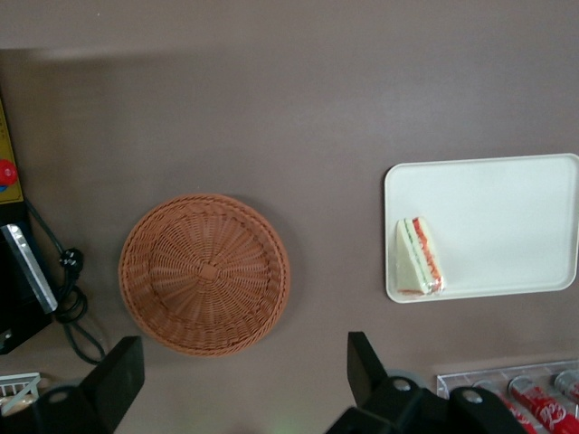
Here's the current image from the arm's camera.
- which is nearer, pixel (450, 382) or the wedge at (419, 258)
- The wedge at (419, 258)
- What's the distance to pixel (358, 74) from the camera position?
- 61.0 centimeters
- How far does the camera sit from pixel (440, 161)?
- 64.1 centimeters
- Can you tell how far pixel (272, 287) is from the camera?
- 63.6 centimeters
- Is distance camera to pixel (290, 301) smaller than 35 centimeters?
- No
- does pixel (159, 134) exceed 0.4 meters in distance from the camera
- Yes
